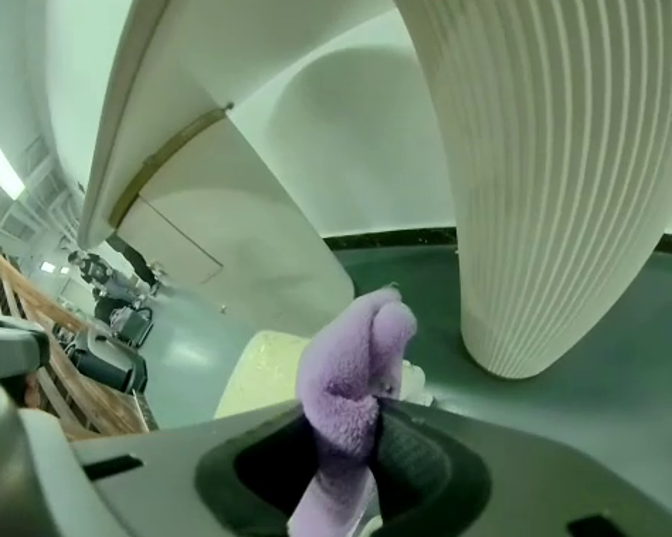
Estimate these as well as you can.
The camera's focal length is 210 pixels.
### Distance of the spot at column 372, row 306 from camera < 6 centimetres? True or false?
False.

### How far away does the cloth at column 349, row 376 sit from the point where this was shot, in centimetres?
Around 8 centimetres.

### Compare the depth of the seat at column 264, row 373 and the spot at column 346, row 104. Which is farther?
The spot at column 346, row 104.

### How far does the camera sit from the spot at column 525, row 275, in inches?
Around 8 inches.

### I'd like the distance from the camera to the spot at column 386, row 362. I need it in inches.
Around 4 inches.

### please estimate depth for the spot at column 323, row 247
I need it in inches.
Around 26 inches.

